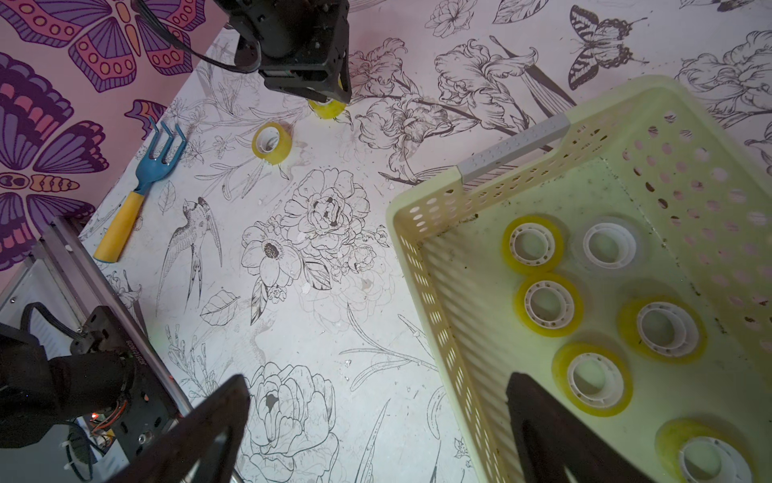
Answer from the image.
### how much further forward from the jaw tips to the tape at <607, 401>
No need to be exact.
0.07m

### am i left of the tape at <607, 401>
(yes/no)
Yes

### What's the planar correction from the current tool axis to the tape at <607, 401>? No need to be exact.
Right: 0.17m / down: 0.11m

